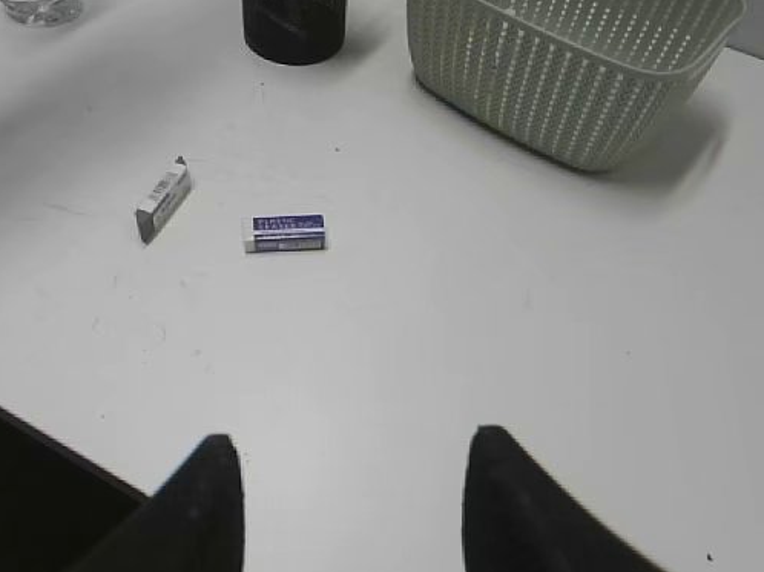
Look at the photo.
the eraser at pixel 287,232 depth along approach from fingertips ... 0.33 m
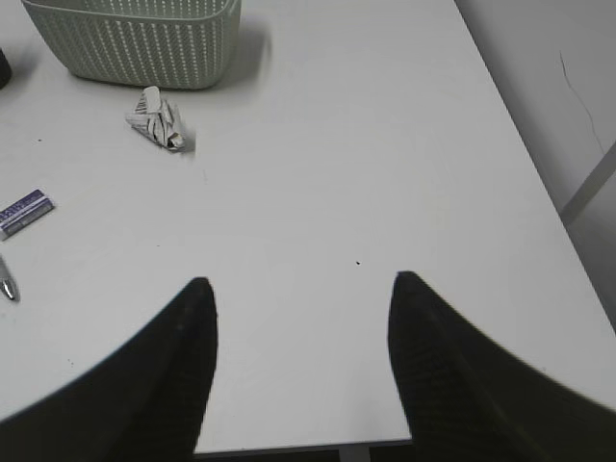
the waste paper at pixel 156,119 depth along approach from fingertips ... 0.36 m
